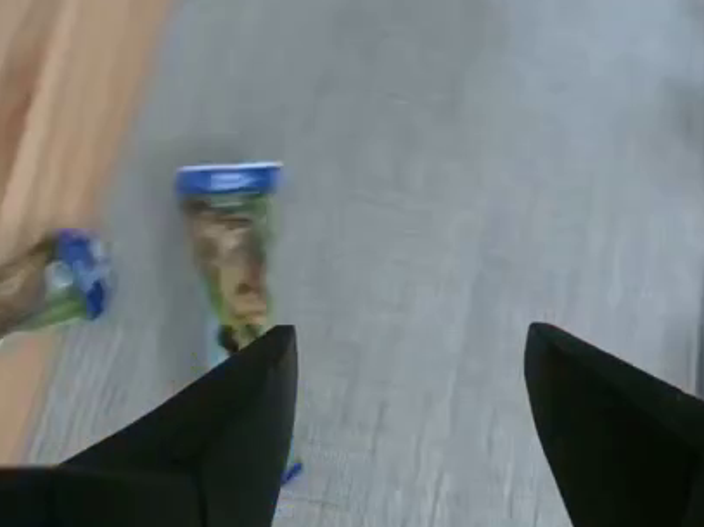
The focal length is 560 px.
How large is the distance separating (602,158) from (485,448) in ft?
0.519

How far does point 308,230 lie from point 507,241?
0.097m

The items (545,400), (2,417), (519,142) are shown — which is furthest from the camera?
(519,142)

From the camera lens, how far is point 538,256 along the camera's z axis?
273mm

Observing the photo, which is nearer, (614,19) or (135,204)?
(135,204)

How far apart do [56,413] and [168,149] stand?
0.119 meters

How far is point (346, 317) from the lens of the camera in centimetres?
25.2

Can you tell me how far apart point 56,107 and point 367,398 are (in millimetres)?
187

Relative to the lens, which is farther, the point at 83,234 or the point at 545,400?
the point at 83,234

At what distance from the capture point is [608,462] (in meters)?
0.075

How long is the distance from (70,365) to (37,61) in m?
0.133

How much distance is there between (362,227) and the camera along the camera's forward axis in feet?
0.847

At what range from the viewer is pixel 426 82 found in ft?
0.898

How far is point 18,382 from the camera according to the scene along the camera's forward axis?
22.3 cm

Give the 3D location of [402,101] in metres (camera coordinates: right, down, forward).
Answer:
(0.025, -0.079, 0.270)

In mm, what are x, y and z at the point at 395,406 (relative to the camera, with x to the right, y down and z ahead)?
(20, 64, 253)

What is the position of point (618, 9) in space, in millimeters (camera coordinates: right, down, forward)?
(146, -140, 299)

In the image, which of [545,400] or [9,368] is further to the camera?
[9,368]

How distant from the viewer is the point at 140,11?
0.828 feet

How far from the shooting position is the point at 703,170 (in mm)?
296

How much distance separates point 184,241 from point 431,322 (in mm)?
117

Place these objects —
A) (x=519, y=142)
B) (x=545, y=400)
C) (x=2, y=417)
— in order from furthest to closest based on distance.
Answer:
(x=519, y=142)
(x=2, y=417)
(x=545, y=400)

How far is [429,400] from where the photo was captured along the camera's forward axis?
255 millimetres
